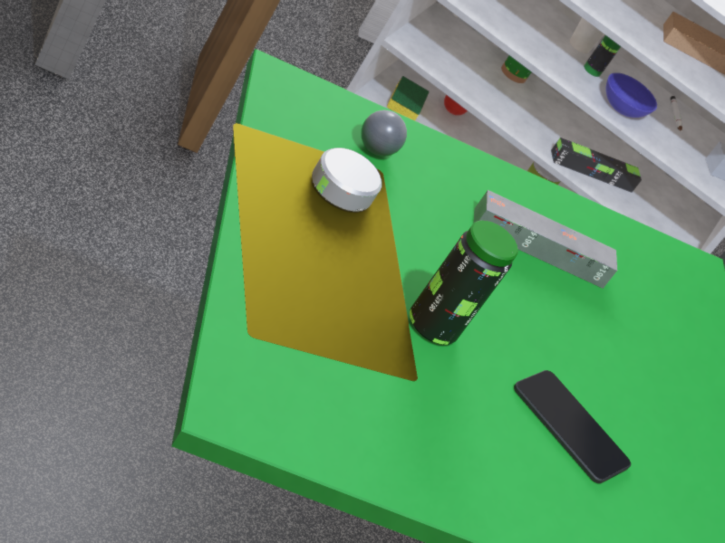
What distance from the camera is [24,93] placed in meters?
3.425

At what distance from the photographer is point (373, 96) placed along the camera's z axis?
145.81 inches

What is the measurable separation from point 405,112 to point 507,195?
146.5 cm

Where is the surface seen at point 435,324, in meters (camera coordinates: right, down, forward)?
(0.086, 0.062, 1.921)

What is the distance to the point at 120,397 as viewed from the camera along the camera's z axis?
9.655ft

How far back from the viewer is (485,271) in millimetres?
1863

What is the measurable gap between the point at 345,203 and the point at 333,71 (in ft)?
6.757

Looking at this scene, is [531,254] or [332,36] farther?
[332,36]

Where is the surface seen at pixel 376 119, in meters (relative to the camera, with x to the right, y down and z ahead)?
(0.018, -0.198, 2.132)

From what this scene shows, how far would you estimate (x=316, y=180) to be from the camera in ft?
6.705

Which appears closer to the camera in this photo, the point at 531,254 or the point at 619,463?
the point at 619,463

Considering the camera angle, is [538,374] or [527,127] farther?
[527,127]

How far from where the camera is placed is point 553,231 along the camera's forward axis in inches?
85.38

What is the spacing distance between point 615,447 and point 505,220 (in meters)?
0.354

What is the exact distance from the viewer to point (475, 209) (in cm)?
218.1

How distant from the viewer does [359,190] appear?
2029mm

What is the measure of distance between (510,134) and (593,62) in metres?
0.232

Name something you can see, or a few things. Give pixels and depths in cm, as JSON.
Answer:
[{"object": "ball", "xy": [383, 133], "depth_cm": 212.6}, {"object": "can", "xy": [346, 179], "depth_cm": 203.3}]
